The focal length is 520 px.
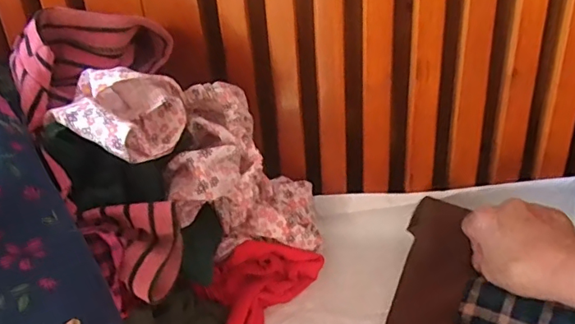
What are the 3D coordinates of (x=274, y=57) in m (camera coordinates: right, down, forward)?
(-0.012, -0.102, 0.500)

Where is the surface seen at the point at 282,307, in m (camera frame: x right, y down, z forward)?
(-0.004, 0.140, 0.493)

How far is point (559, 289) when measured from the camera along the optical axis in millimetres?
366

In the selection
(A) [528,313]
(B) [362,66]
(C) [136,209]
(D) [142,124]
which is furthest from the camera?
(B) [362,66]

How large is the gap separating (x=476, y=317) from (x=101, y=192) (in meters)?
0.33

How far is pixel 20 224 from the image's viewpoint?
290 millimetres

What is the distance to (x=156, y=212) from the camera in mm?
351

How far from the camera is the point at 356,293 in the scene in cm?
50.2

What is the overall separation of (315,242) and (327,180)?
8.4cm

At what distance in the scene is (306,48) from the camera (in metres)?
0.49

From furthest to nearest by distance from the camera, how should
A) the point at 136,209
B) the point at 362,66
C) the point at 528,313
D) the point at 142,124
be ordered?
the point at 362,66 > the point at 528,313 > the point at 142,124 > the point at 136,209

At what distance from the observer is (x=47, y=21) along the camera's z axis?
1.265 ft

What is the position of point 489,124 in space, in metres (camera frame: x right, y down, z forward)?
(0.202, -0.037, 0.516)

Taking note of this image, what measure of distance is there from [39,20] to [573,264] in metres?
0.42

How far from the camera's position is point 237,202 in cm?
44.0

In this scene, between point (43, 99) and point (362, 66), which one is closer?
point (43, 99)

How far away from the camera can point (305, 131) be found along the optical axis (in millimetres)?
536

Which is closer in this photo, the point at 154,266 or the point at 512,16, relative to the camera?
the point at 154,266

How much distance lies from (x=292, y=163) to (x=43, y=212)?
0.952 ft

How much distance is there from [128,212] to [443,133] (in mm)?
323

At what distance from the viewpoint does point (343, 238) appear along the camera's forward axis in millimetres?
572

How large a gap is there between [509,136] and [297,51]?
230 millimetres

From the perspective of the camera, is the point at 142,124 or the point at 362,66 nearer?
the point at 142,124
